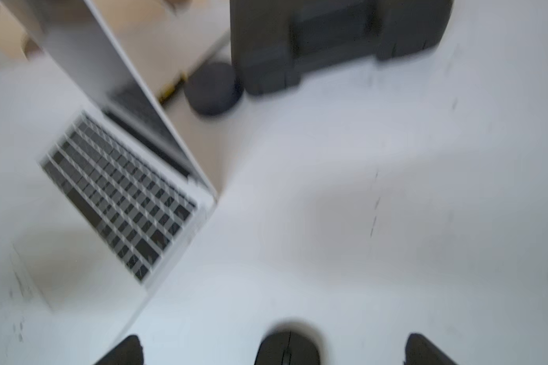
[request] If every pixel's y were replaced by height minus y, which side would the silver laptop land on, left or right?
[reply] Left
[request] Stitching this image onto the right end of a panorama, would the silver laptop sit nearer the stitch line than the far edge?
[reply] Yes
